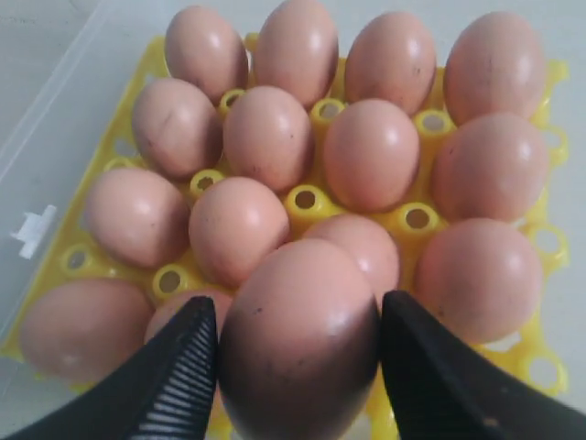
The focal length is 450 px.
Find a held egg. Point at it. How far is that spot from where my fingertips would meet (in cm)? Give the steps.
Where the fingertips would meet: at (297, 329), depth ≈ 12.0 cm
Held egg: at (298, 340), depth ≈ 9.8 cm
Forward = object depth − fingertip depth = 9.8 − 12.0 = -2.2 cm
Right of the fingertips ≈ 0.0 cm
Down from the fingertips ≈ -0.4 cm
Total distance = √(forward² + right² + down²) = √((-2.2)² + 0.0² + (-0.4)²) = 2.2 cm
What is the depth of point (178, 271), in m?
0.191
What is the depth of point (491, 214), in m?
0.172
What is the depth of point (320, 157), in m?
0.203
